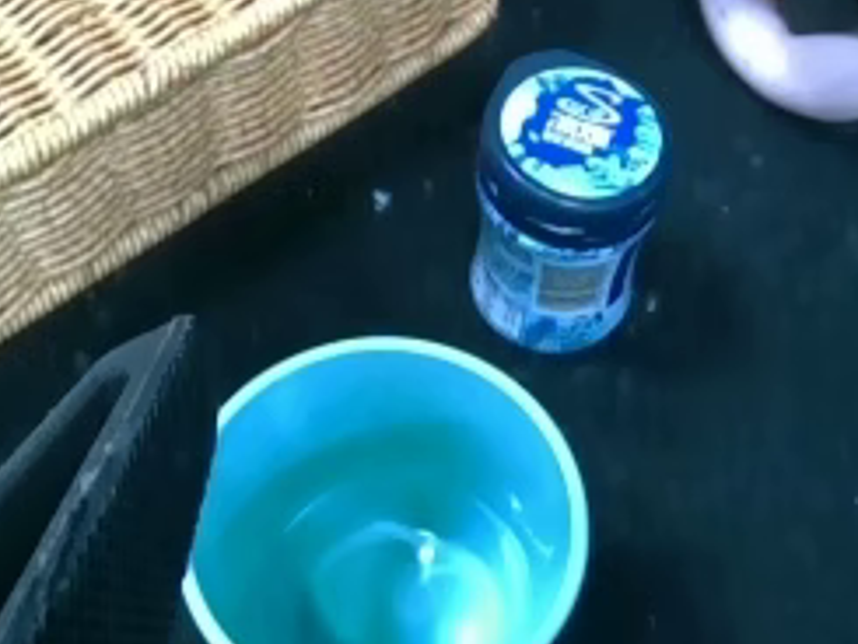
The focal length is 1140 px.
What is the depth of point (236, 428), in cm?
22.8
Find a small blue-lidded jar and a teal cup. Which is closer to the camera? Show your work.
Small blue-lidded jar: pixel (572, 169), depth ~ 27.6 cm
Teal cup: pixel (393, 537), depth ~ 30.4 cm
Compare the depths: 27.6 < 30.4
Closer to the camera: small blue-lidded jar
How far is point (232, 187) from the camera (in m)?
0.353
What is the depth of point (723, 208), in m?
0.369
